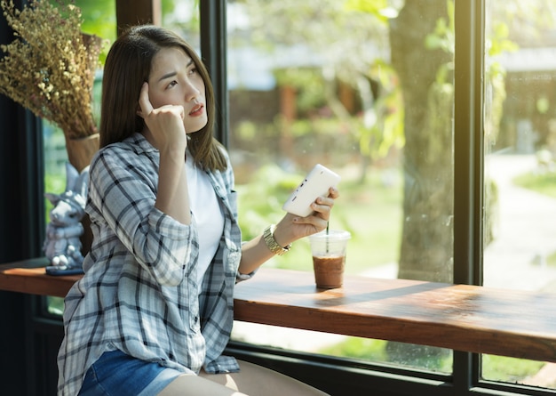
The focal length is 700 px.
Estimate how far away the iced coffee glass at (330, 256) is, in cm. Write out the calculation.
Opposite edges: (330, 230), (330, 289)
Real size: about 14.5 cm
Size in the image = 289 - 230 = 59 px
Depth = focal length * real size / size in the image = 700 * 14.5 / 59 = 172.0 cm
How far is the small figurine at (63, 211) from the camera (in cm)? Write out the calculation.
Opposite edges: (68, 162), (61, 274)
Real size: about 32.7 cm
Size in the image = sqrt((68 - 61)^2 + (274 - 162)^2) = 112 px
Depth = focal length * real size / size in the image = 700 * 32.7 / 112 = 204.4 cm
